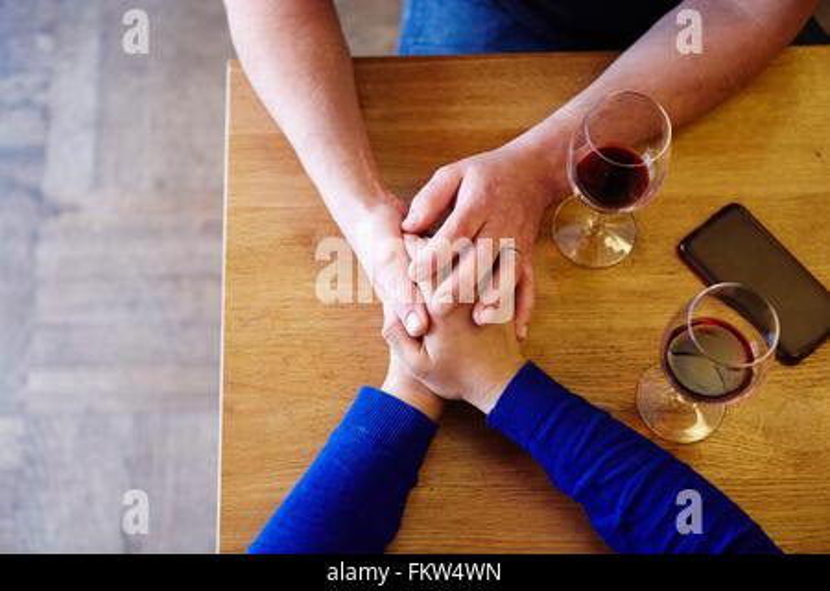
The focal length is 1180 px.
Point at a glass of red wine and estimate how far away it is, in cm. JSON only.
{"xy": [611, 178], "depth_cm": 99.7}
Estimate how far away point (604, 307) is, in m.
1.029
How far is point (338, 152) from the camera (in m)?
1.045
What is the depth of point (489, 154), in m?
1.063
